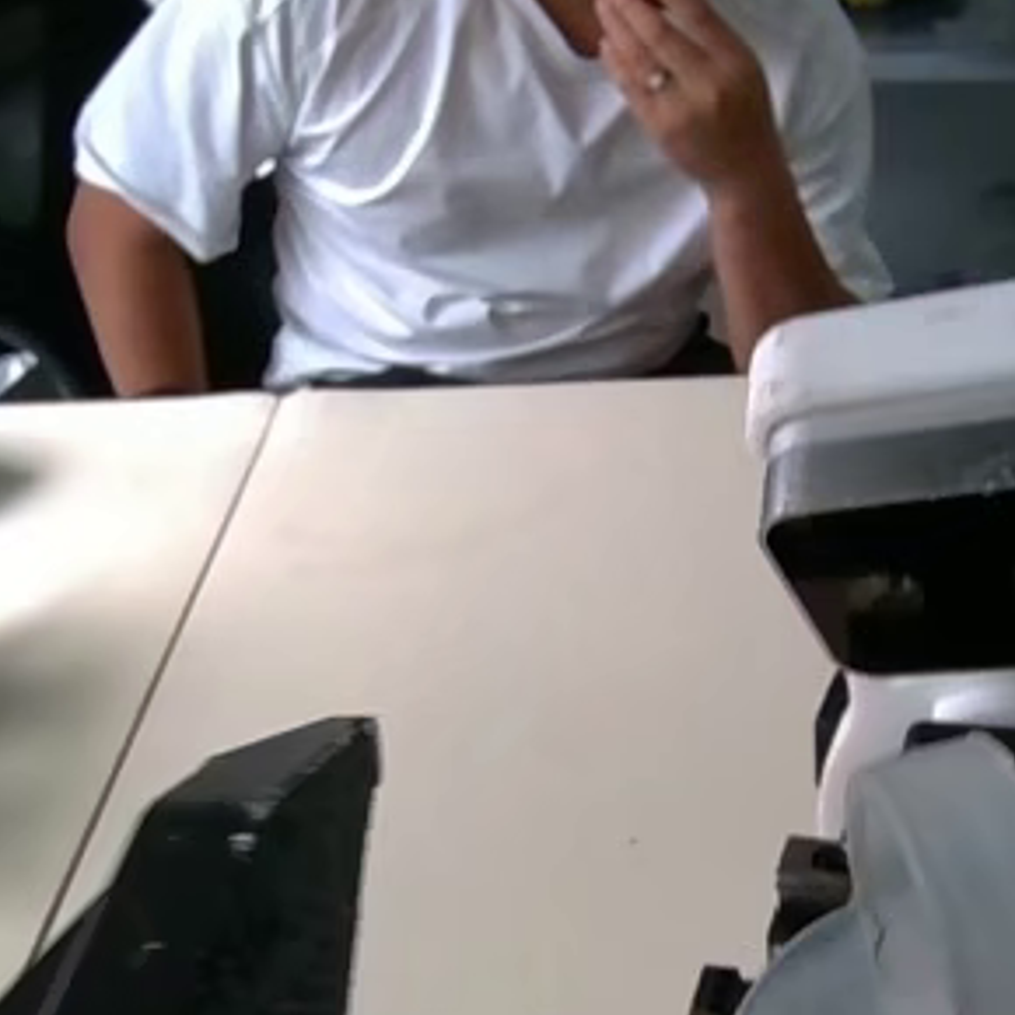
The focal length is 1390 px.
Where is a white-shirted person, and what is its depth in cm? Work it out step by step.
Pixel: (509, 103)
Edge pixels: (83, 121), (870, 85)
Apparent size = sqrt((870 - 83)^2 + (121 - 85)^2) = 788 px
Real size ≈ 56.3 cm
Distance from the camera = focal length * real size / apparent size = 1390 * 56.3 / 788 = 99.3 cm
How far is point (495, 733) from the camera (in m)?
0.49
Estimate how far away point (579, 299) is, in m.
1.02
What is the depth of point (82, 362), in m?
1.07
